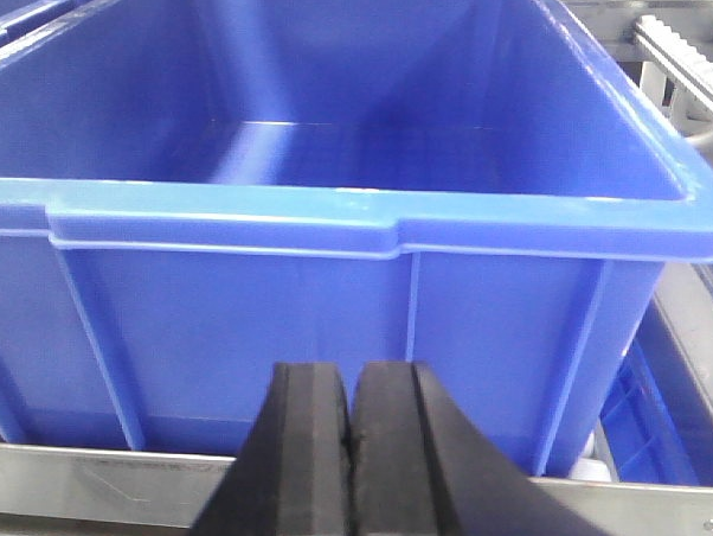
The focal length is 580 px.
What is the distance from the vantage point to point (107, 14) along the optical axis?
1.415 ft

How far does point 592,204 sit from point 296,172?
397 mm

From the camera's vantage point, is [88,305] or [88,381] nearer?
[88,305]

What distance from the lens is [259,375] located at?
10.79 inches

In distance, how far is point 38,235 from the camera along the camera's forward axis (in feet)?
0.723

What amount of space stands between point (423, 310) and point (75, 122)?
0.949ft

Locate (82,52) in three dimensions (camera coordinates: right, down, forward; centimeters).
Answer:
(-18.8, -14.8, 39.8)

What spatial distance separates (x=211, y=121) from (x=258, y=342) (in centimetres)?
45.2

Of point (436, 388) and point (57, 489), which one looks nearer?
point (436, 388)

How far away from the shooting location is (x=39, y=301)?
0.833 feet

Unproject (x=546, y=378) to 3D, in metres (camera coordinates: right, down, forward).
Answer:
(0.085, 0.049, 0.265)

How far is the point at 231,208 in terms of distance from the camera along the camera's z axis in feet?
0.690

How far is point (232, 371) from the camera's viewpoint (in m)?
0.274

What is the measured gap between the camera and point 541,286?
0.230 metres

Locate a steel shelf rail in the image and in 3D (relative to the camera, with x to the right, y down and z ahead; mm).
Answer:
(79, 483), at (-148, 115, 320)

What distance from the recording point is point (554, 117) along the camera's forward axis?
383 millimetres

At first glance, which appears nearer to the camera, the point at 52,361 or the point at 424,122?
the point at 52,361

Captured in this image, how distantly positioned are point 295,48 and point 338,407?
582 mm
